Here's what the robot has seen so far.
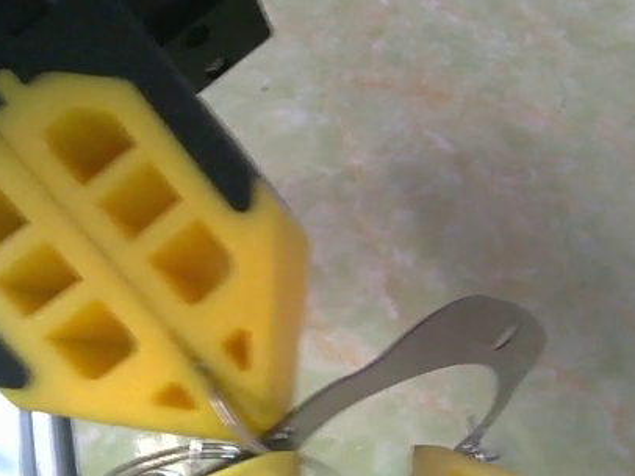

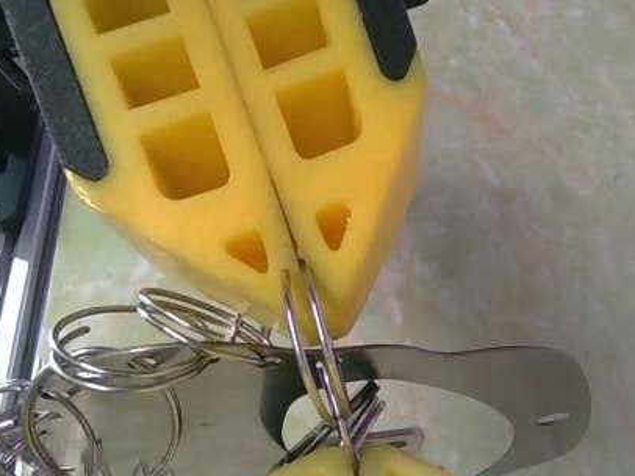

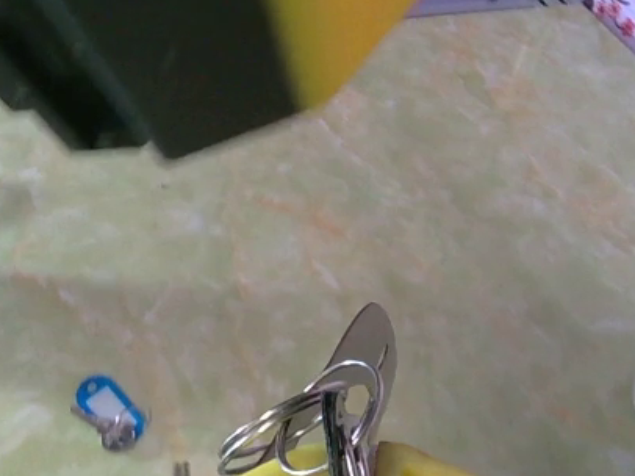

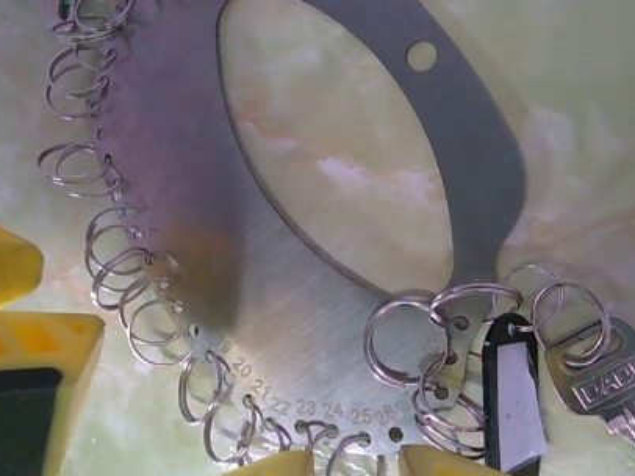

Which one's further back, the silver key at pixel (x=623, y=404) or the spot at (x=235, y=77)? The spot at (x=235, y=77) sits farther back.
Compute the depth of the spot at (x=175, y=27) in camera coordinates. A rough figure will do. Around 21 centimetres.
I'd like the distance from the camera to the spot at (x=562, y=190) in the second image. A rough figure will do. I'd estimate 39 centimetres.
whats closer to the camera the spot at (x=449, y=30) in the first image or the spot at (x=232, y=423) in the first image The spot at (x=232, y=423) in the first image, I think.
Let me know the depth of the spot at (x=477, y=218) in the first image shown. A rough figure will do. About 37 centimetres.
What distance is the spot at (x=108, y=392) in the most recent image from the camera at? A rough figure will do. Its depth is about 22 centimetres.
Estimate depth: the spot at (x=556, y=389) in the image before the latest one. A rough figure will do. Approximately 38 centimetres.
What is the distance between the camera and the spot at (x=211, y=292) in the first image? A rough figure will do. 10 centimetres, roughly.
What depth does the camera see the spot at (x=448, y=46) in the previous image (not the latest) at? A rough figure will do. It's about 63 centimetres away.
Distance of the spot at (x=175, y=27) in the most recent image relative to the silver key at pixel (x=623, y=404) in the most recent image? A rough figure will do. Somewhere around 18 centimetres.
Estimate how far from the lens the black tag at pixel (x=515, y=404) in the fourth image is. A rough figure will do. 15 centimetres.
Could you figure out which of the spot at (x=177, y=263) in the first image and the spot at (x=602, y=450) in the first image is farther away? The spot at (x=602, y=450) in the first image is the farther one.
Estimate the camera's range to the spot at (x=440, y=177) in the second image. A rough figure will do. Depth: 40 centimetres.
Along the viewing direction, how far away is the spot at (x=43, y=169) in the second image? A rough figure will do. Somewhere near 39 centimetres.
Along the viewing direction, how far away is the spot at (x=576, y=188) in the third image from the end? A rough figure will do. It's roughly 39 centimetres from the lens.
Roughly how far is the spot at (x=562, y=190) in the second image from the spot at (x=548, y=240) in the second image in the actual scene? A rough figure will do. Best guess: 4 centimetres.
